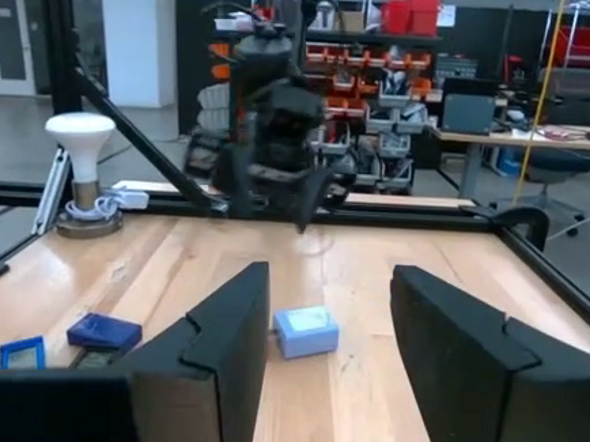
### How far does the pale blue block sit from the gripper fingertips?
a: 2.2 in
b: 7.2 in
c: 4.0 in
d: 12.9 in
d

